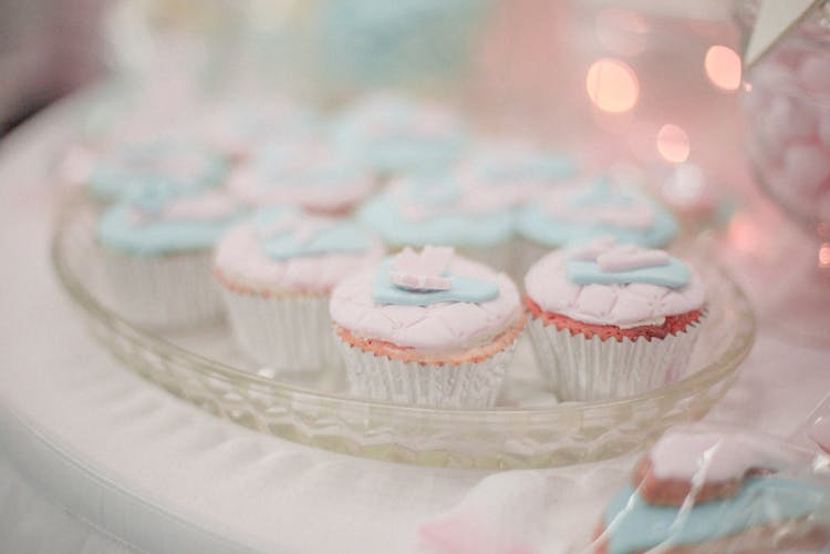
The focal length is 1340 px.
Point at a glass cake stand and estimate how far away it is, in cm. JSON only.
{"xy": [406, 427], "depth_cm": 47.5}
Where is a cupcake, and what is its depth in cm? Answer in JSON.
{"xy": [426, 330], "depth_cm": 48.6}
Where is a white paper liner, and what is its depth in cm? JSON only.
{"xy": [425, 378], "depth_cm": 49.4}
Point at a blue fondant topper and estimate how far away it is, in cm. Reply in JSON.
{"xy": [432, 296], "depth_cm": 49.5}
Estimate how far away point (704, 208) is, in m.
0.665
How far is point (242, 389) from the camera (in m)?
0.495
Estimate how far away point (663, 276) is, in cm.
50.1
